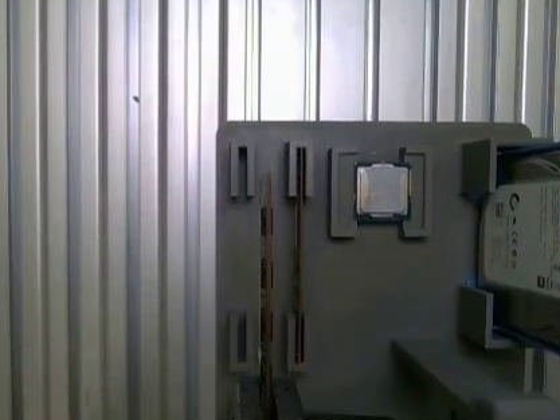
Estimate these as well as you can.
* **the spot at pixel x=391, y=252 range from camera:** 0.356 m
* **the spot at pixel x=125, y=258 depth from viewpoint:** 0.343 m
* **the spot at pixel x=284, y=381 distance from viewpoint:** 0.159 m
* **the spot at pixel x=502, y=311 camera distance:** 0.329 m
* **the spot at pixel x=490, y=78 depth:** 0.368 m
* **the spot at pixel x=316, y=124 camera depth:** 0.350 m
